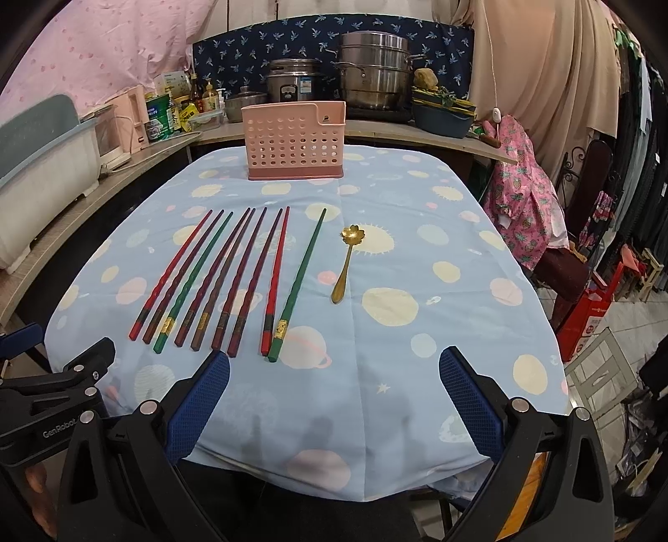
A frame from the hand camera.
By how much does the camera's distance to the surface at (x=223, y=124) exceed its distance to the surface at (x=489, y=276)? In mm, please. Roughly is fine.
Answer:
590 millimetres
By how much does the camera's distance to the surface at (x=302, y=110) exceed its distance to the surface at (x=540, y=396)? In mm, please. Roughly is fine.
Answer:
197 millimetres
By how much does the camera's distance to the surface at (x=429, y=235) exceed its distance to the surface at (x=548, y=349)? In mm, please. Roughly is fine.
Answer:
131 millimetres
